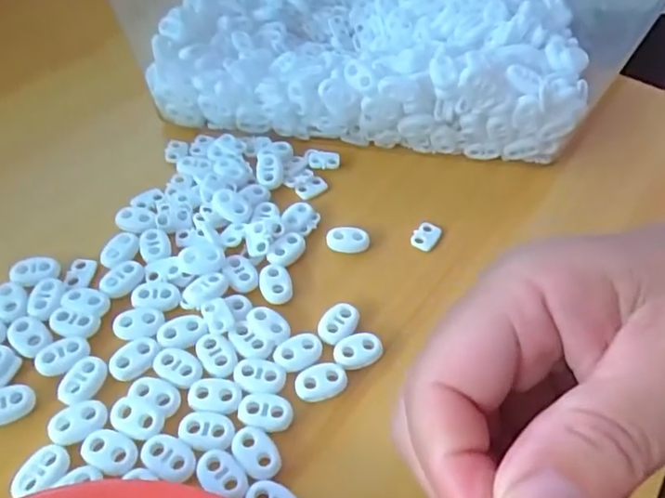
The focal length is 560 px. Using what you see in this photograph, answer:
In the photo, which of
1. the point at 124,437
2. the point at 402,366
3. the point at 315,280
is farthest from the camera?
the point at 315,280

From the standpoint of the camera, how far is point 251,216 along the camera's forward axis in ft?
0.994

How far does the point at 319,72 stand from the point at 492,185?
125mm

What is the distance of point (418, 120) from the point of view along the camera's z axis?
32.2 cm

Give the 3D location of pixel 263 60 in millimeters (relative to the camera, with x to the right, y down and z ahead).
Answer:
(-45, -121, 363)

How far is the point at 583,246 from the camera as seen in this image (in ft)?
0.465

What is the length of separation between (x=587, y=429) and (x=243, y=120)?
0.275 metres

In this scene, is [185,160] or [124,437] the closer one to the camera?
[124,437]

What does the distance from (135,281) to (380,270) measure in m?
0.122

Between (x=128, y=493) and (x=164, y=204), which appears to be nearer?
(x=128, y=493)

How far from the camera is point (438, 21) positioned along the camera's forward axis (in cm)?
37.6

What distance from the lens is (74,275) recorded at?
279mm

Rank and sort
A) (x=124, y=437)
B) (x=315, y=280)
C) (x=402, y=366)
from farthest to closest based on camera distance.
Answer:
(x=315, y=280) > (x=402, y=366) > (x=124, y=437)

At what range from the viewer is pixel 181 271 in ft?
0.910

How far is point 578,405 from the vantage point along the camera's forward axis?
0.122 m

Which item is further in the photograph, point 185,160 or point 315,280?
point 185,160

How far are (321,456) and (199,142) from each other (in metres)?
0.206

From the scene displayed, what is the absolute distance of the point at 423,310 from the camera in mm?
274

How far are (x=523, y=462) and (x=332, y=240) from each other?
18.9 cm

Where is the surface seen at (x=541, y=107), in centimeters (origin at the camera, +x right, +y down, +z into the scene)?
(11.3, -7.6, 30.3)

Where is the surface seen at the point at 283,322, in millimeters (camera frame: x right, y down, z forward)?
(-22, 34, 259)

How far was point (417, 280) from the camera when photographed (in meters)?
0.287

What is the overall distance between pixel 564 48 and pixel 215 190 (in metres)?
0.224
